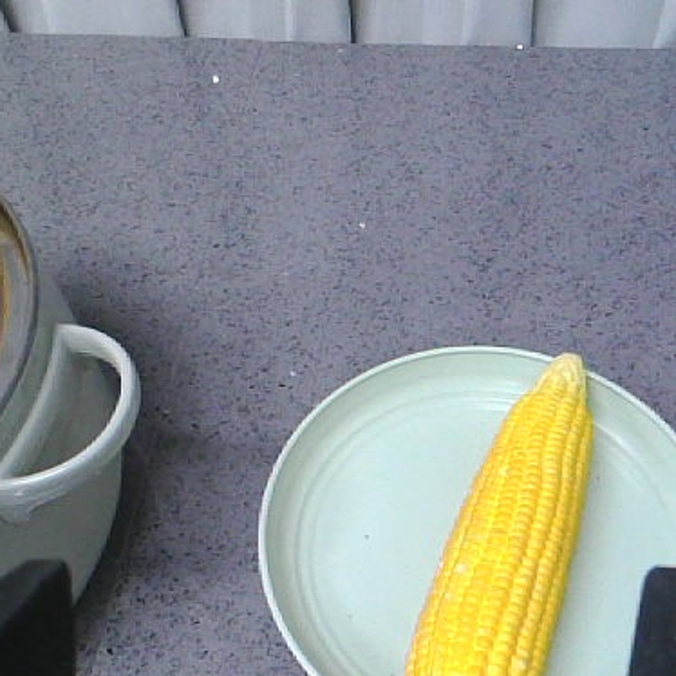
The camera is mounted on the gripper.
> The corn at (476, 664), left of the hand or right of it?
right
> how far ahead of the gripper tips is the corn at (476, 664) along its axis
166 mm
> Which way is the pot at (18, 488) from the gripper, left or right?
left
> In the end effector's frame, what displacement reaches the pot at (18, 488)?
left: 110 mm, down: 58 mm, forward: 158 mm
